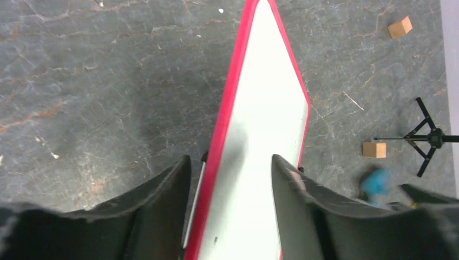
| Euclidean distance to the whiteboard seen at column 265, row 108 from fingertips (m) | 0.05 |
